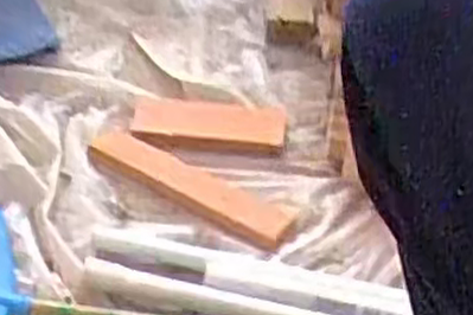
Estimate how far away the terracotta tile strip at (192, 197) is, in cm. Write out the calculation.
Edge pixels: (92, 139), (287, 235)
Physical span ≈ 22.0 cm
Apparent span = √((287 - 92)² + (235 - 139)²) = 217 px
Focal length ≈ 870 px
Distance = focal length × physical span / apparent span = 870 × 22.0 / 217 = 88.2 cm
